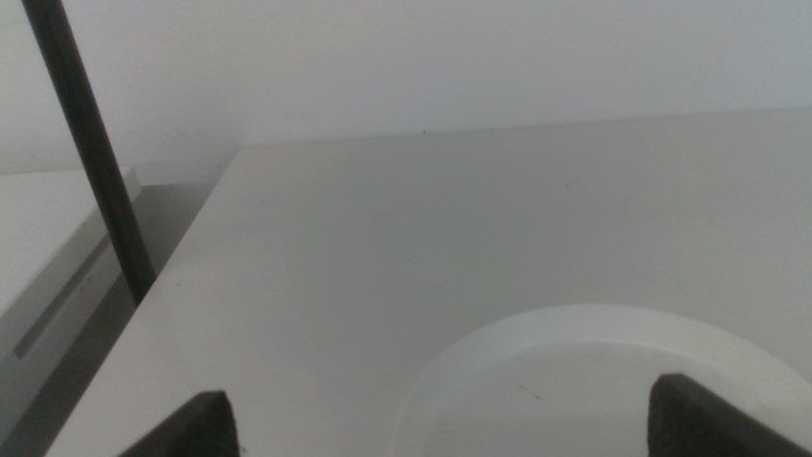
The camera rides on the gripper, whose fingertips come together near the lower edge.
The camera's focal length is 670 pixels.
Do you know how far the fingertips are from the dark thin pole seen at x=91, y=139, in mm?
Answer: 350
